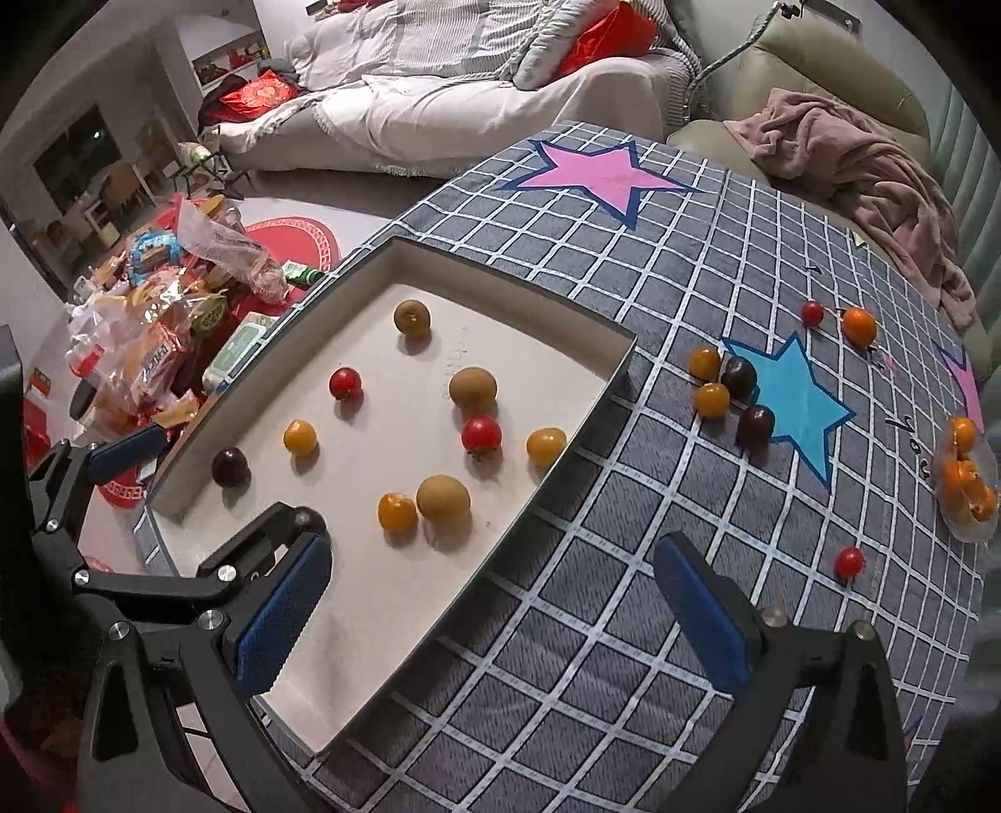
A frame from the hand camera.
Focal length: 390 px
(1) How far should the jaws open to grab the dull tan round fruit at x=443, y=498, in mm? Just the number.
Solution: 26
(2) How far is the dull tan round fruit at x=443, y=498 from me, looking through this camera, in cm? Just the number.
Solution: 18.8
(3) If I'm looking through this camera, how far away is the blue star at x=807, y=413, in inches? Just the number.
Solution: 8.3
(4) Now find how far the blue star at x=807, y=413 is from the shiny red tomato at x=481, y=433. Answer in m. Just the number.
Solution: 0.236
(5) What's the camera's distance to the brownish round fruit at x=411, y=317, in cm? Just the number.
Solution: 25.3
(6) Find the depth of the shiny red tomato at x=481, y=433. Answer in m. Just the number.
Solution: 0.204
